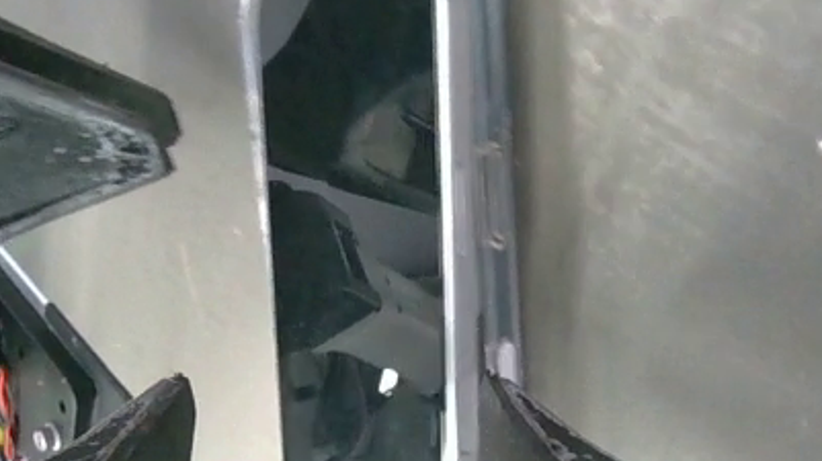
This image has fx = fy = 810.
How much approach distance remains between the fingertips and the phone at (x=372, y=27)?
The phone at (x=372, y=27) is 6.7 cm ahead.
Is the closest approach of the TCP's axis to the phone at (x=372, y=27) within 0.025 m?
No
